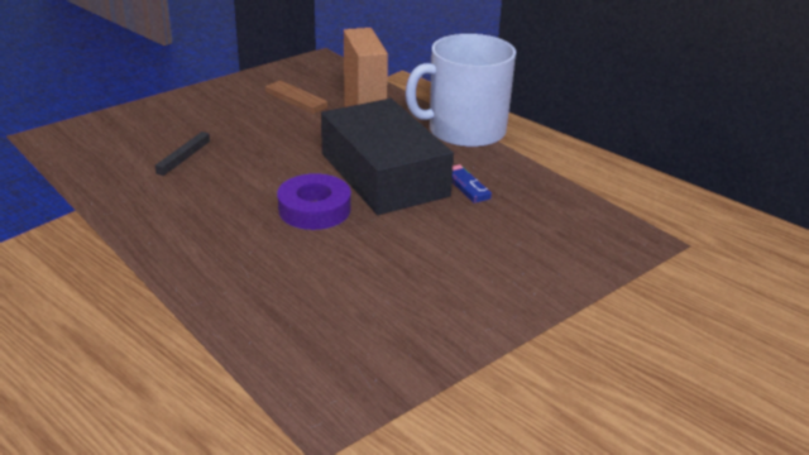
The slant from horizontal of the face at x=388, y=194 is 90°.
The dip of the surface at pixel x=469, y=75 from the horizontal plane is 90°.
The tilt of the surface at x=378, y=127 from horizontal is 0°.
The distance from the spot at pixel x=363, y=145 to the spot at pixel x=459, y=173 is 10.5 centimeters.
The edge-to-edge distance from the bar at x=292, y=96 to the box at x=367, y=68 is 1.9 centimeters.
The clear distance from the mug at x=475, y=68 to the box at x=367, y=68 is 2.0 centimeters.
